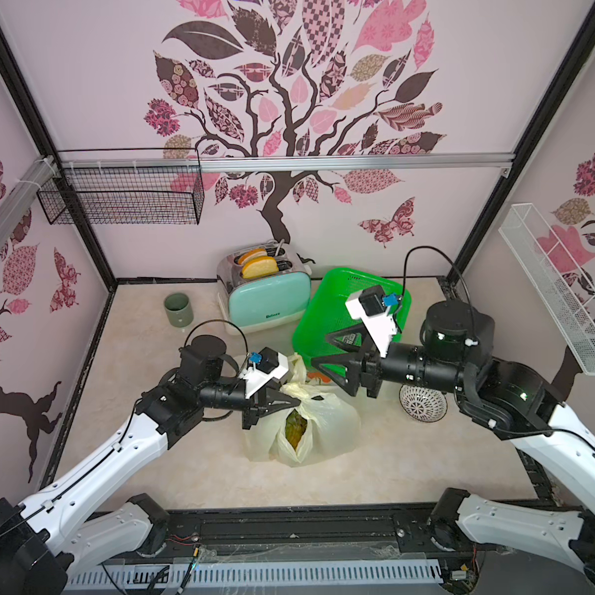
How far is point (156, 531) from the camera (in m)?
0.653
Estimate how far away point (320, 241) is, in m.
1.180
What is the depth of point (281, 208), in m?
1.078
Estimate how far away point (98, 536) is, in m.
0.530
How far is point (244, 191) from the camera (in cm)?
103.2
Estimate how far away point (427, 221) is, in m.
1.117
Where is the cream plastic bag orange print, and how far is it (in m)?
(332, 423), 0.655 m
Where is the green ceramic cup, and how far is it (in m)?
(178, 307), 1.063 m
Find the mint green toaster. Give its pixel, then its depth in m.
(247, 305), 0.977 m
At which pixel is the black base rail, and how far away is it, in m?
(260, 536), 0.763 m
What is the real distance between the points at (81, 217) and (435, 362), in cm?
99.6
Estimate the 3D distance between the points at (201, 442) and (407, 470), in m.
0.499
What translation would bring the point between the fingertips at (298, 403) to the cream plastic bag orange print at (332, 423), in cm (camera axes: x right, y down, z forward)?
6.2, 3.7, 0.0
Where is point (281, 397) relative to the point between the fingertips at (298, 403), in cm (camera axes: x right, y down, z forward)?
-3.2, -1.7, -2.8
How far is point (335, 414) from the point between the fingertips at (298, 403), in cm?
6.9
